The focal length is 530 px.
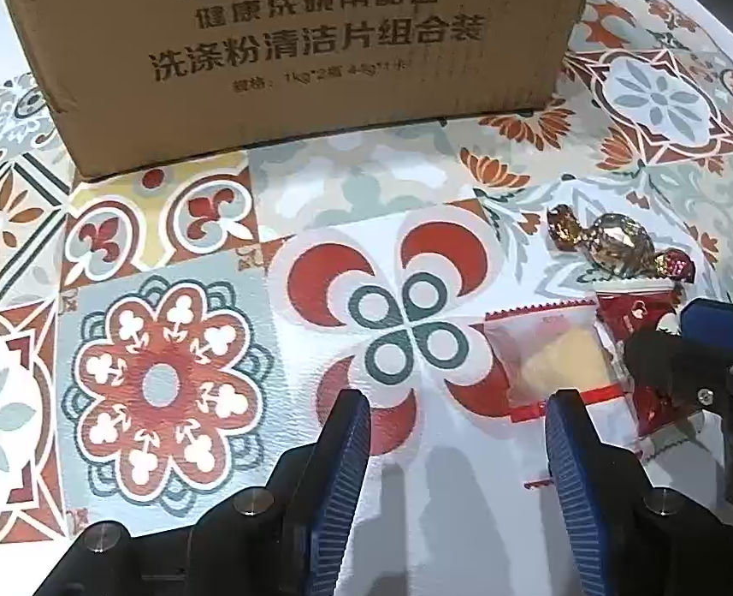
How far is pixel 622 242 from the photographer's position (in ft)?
0.59

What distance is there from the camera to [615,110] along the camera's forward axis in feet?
0.80

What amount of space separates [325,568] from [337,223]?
0.15 meters

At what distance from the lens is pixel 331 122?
0.22m

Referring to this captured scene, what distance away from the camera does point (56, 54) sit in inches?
6.19

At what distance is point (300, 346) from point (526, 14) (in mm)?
158

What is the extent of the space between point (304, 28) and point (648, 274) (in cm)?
16.0

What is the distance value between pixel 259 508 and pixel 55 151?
240 millimetres

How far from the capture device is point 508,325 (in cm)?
17.3

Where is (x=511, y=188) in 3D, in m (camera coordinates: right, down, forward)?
(0.061, -0.047, 0.216)

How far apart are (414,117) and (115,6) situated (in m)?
0.14

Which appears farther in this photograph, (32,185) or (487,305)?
(32,185)

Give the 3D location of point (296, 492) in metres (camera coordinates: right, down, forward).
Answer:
(-0.013, 0.034, 0.088)

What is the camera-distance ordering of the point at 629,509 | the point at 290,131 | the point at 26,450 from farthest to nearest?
1. the point at 290,131
2. the point at 26,450
3. the point at 629,509

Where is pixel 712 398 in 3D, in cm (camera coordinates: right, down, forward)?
(8.5, 2.7, 10.9)

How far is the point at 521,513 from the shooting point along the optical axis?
0.494 ft

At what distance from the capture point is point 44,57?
0.16 metres

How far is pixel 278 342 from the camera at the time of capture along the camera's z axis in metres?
0.18

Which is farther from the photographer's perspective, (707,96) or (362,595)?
(707,96)

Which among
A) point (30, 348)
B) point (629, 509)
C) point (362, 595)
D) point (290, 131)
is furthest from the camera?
point (290, 131)

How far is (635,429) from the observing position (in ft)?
0.50

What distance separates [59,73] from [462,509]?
0.693 ft
